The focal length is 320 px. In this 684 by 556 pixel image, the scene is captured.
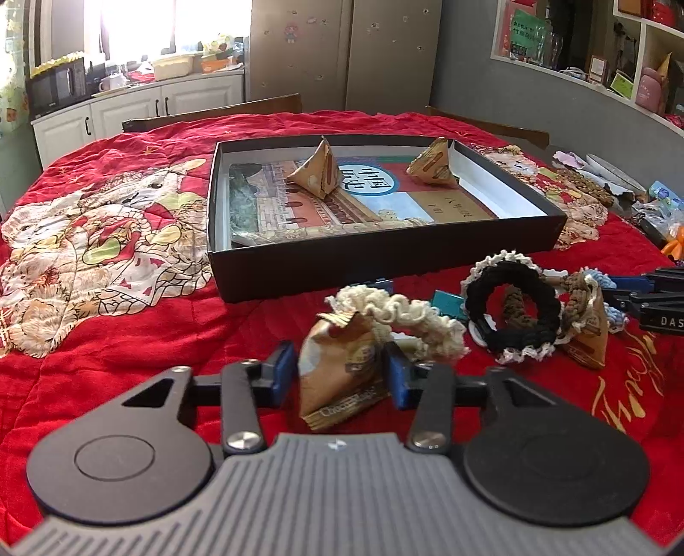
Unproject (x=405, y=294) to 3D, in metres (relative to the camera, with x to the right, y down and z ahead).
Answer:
(0.046, 0.015, 0.216)

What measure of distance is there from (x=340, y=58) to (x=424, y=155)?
4.004 ft

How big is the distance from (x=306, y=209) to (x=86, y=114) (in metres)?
1.853

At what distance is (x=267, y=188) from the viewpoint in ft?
1.009

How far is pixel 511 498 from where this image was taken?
0.039 meters

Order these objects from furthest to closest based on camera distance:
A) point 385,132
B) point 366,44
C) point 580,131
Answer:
1. point 366,44
2. point 580,131
3. point 385,132

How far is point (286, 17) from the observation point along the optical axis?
1022 millimetres

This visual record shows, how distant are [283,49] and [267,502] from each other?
4.881ft

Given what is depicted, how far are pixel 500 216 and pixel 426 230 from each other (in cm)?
15.7

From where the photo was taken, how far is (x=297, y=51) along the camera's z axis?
114.2cm

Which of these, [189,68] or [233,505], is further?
[189,68]

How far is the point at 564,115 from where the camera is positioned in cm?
82.8

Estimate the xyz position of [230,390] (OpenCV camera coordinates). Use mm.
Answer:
(-30, 33, 81)

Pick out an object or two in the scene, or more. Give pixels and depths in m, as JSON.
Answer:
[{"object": "brown pyramid packet", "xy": [342, 398], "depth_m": 0.135}, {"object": "cream scrunchie", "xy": [411, 317], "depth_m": 0.134}, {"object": "black box", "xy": [385, 274], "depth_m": 0.222}, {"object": "red quilt", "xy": [128, 364], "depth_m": 0.150}]

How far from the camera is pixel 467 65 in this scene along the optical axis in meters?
1.208

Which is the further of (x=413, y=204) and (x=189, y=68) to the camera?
(x=189, y=68)

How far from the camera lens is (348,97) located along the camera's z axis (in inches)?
52.80

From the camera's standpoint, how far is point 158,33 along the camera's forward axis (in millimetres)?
1384
